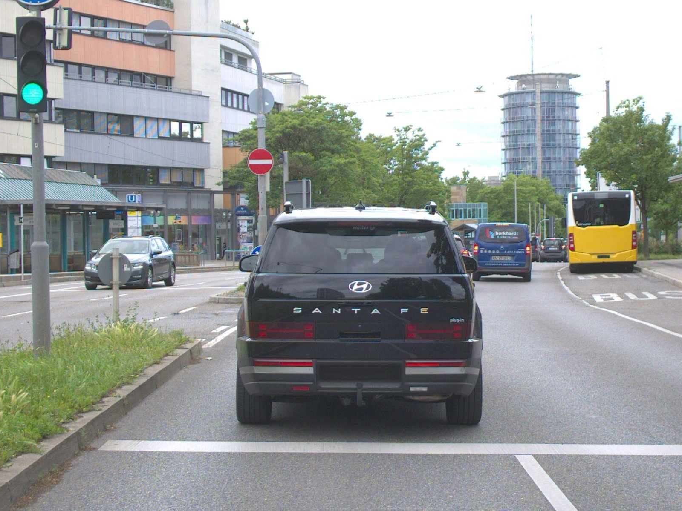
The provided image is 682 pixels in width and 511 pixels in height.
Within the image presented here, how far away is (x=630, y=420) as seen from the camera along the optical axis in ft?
39.1

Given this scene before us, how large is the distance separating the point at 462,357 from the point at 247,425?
1828mm

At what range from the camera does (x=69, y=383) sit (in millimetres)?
11572

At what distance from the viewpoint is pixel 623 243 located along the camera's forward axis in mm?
53993

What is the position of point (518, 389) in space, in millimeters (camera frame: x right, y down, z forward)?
(1753, 1315, 14356)

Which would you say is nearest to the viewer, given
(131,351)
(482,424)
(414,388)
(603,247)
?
(414,388)

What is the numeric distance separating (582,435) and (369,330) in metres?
2.12

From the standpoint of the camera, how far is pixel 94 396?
11630 millimetres

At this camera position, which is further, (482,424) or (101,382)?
(101,382)

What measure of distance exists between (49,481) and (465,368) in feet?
9.82

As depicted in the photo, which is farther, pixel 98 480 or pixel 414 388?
pixel 414 388

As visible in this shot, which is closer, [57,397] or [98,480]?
[98,480]

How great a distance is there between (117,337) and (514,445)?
606 centimetres

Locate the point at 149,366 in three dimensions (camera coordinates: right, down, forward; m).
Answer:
(-1.83, 1.05, 14.00)

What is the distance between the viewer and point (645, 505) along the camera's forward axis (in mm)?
8280

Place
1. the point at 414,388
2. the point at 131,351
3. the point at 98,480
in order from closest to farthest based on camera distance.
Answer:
the point at 98,480
the point at 414,388
the point at 131,351

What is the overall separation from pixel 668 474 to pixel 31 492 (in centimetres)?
393

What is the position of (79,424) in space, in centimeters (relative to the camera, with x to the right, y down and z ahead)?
(-184, 118, 1028)

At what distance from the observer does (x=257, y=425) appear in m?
10.7

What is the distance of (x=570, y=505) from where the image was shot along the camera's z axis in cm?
819

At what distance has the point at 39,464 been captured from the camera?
8723mm

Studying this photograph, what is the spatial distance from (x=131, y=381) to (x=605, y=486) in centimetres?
539

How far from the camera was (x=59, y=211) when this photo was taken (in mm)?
68509
